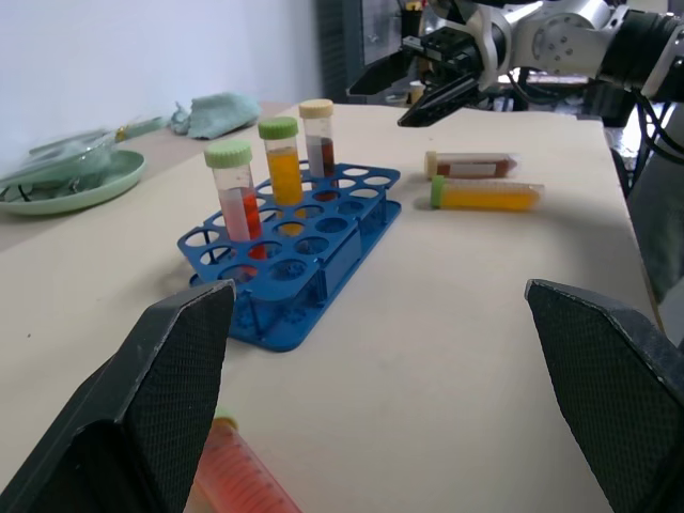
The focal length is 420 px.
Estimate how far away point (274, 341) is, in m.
0.297
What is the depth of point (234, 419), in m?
0.249
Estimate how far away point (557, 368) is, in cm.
8.8
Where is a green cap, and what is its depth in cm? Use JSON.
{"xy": [274, 128], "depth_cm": 35.7}
